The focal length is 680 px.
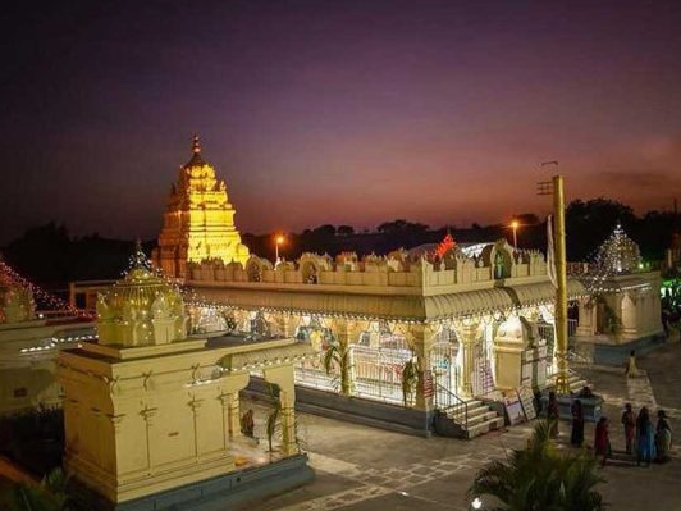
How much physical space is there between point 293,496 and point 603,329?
20.0 meters

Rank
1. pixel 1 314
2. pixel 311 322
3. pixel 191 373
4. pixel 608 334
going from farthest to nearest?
1. pixel 608 334
2. pixel 311 322
3. pixel 1 314
4. pixel 191 373

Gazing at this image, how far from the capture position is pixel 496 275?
69.2 feet

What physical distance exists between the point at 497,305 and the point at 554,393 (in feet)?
9.97

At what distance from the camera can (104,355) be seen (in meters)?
12.7

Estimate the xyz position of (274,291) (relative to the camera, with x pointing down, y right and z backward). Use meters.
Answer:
(1.21, -2.22, -22.70)

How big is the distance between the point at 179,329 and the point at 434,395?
8017 millimetres

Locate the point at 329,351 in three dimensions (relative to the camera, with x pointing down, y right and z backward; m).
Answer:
(2.86, -0.33, -20.19)

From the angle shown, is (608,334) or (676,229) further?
(676,229)

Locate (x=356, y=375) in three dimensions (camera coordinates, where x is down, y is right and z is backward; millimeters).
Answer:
(3842, 505, -21631)

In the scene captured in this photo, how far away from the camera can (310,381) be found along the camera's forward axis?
22188 mm

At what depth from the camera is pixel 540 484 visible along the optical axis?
27.5 feet

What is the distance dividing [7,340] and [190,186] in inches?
559

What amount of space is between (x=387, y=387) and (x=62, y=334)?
9.80 metres

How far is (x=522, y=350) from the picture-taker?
20.4m

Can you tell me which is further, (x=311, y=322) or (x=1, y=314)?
(x=311, y=322)

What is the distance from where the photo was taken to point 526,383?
67.2ft

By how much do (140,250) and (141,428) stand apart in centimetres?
354

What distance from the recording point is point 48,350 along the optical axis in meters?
19.1

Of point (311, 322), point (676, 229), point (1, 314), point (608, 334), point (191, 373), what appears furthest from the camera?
point (676, 229)

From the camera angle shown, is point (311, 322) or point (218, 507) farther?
point (311, 322)

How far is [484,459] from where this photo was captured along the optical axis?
15.7 metres

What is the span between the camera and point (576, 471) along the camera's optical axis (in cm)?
839
